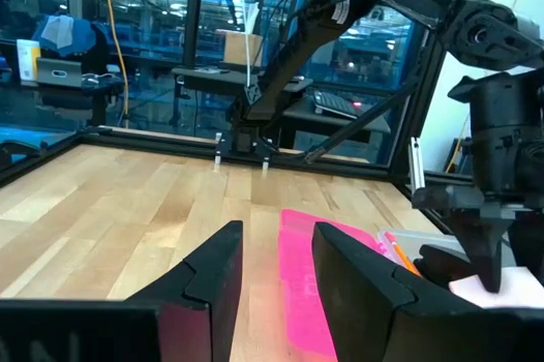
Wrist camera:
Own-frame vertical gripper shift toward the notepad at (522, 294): down
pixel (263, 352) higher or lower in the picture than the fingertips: lower
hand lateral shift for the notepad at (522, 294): 24.6 centimetres to the right
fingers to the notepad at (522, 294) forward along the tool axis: 16.0 centimetres
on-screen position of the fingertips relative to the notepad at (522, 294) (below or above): above
